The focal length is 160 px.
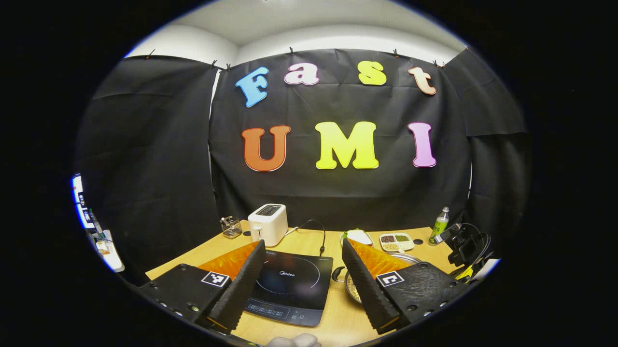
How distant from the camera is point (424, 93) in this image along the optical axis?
0.65 m

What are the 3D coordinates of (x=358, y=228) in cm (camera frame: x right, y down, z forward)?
(29.4, 34.8, 82.0)

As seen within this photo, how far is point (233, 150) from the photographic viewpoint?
0.91 meters

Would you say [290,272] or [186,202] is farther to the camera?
[186,202]

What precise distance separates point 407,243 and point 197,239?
3.942ft

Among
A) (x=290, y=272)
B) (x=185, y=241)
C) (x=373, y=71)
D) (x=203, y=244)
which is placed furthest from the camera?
(x=373, y=71)

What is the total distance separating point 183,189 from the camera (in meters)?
0.71

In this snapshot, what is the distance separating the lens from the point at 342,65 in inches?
29.70

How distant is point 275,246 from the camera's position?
0.63 metres

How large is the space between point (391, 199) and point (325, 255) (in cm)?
50.3

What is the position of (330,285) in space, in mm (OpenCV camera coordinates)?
(63, 366, 345)

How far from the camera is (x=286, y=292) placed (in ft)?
0.97

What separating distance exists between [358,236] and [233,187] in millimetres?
815

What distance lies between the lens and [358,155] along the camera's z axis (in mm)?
808

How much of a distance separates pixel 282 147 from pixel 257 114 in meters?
0.31

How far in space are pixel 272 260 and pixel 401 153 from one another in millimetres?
853

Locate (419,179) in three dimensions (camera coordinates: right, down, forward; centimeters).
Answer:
(63.7, 1.9, 71.9)

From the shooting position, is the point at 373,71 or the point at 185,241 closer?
the point at 185,241

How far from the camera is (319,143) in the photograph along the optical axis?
2.753ft

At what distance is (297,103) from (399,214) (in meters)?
0.96

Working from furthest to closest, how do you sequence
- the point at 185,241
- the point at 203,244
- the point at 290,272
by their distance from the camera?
the point at 185,241
the point at 203,244
the point at 290,272

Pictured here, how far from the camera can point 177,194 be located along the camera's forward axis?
0.67 metres
